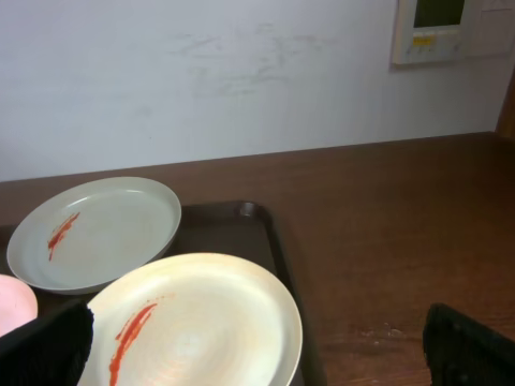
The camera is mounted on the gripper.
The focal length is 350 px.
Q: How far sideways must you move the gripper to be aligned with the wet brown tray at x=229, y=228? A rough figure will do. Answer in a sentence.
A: I need to move sideways to line up with the wet brown tray at x=229, y=228, and the move is 4 cm to the left.
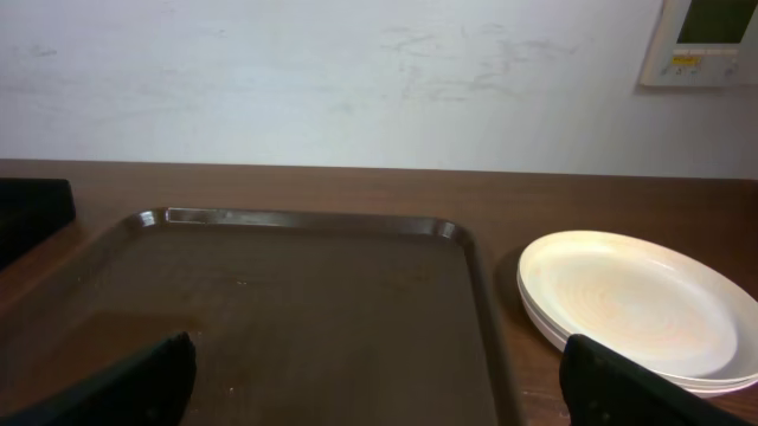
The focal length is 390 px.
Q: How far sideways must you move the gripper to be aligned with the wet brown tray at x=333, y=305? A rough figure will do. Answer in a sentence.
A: I need to move sideways to line up with the wet brown tray at x=333, y=305, and the move is 4 cm to the left.
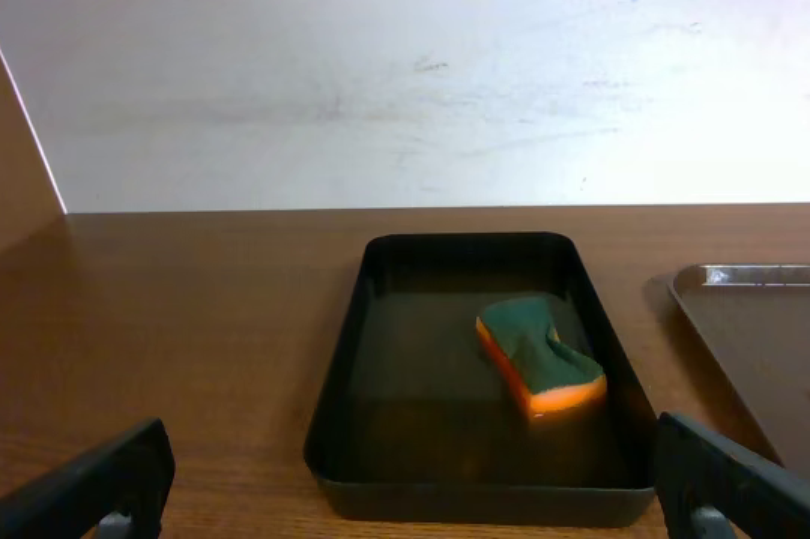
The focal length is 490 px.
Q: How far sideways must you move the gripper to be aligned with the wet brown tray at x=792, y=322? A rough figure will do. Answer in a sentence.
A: I need to move sideways to line up with the wet brown tray at x=792, y=322, and the move is 30 cm to the right.
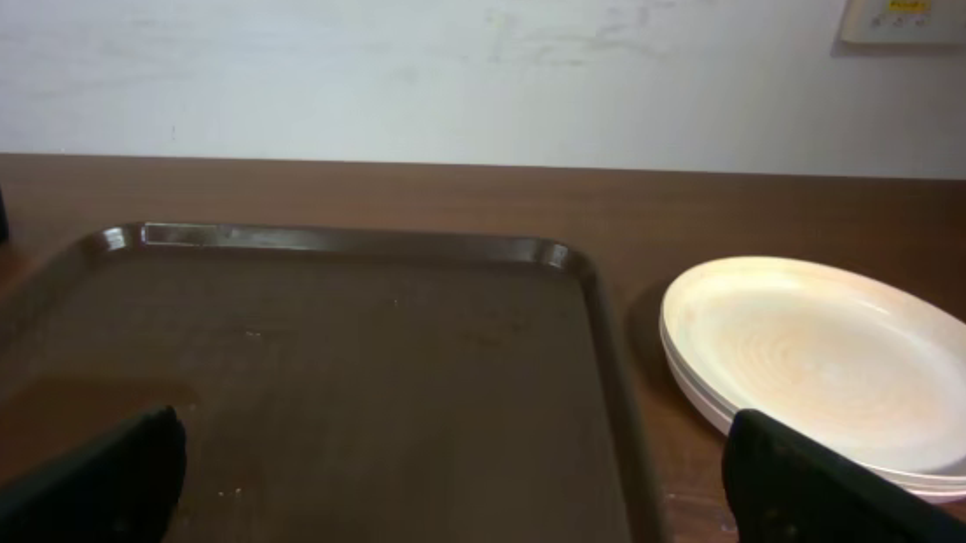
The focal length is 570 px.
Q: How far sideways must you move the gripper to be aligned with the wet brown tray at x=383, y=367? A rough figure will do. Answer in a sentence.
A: I need to move sideways to line up with the wet brown tray at x=383, y=367, and the move is 4 cm to the left.
